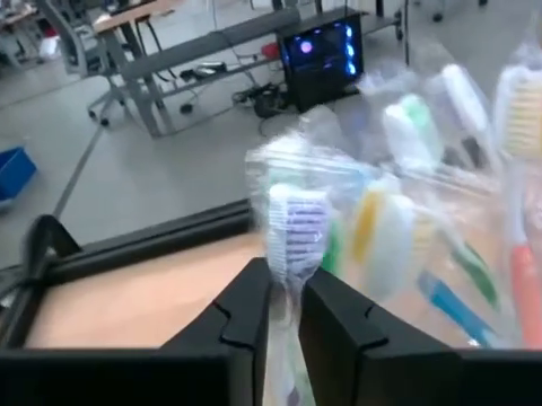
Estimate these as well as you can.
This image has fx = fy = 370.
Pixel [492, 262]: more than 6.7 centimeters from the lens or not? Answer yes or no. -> yes
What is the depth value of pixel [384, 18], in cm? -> It's roughly 294.7 centimeters from the lens.
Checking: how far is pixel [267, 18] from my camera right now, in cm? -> Depth: 225.2 centimeters.
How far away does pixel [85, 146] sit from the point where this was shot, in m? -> Somewhere near 2.826 meters.
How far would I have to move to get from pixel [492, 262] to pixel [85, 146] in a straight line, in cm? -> 314.4 centimeters or so.
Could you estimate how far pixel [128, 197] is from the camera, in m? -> Its depth is about 2.072 meters.
